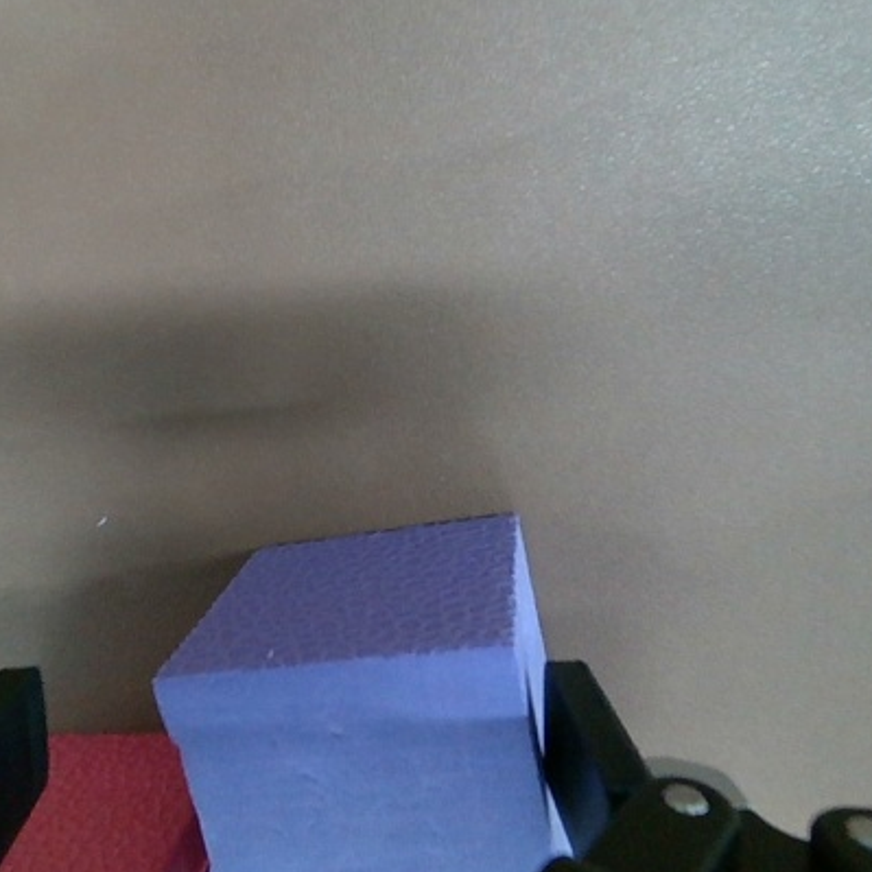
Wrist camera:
Question: If the end effector should aim straight at the red cube at (x=95, y=816), what in-plane move is needed? I need it in cm. Answer in JSON. Use signs: + is right and down.
Answer: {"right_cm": -4, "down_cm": 4}

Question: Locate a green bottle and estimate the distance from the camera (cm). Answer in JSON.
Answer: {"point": null, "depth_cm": null}

Question: Point to a purple cube. Answer in JSON.
Answer: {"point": [368, 717]}

